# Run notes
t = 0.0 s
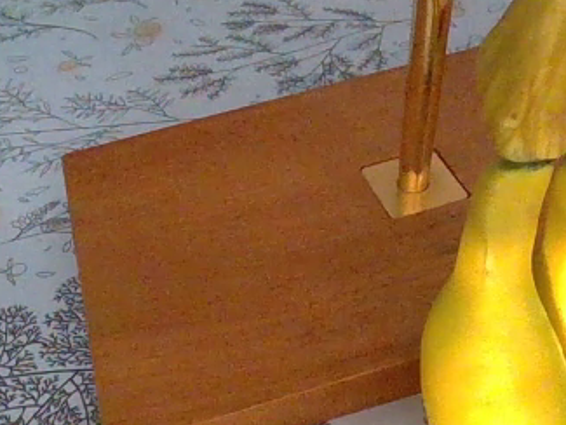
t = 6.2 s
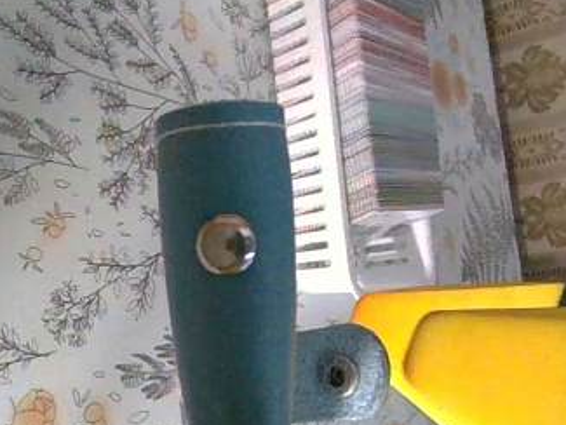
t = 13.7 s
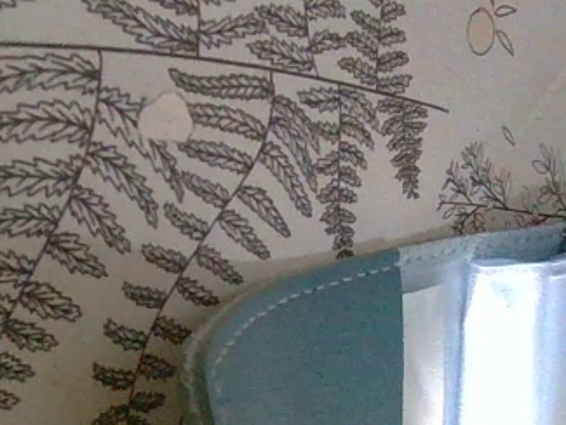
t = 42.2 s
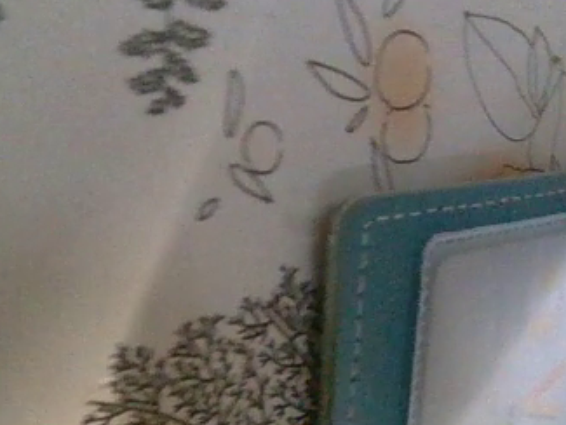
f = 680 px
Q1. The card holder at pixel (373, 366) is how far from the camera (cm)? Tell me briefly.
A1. That's 8.9 centimeters.

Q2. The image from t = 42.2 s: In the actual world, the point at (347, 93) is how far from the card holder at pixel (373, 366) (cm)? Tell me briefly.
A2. My estimate is 3.5 centimeters.

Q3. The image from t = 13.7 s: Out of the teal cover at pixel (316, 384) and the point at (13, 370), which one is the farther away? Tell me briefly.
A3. It's the teal cover at pixel (316, 384).

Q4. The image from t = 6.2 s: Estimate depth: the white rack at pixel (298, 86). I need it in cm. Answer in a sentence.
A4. The camera is 36.7 centimeters from the white rack at pixel (298, 86).

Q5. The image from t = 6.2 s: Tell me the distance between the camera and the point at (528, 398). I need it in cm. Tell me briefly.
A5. That's 11.7 centimeters.

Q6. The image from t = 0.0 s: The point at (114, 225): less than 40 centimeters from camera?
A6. Yes

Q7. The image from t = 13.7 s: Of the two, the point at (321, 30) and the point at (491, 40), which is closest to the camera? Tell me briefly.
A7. Closer: the point at (321, 30)

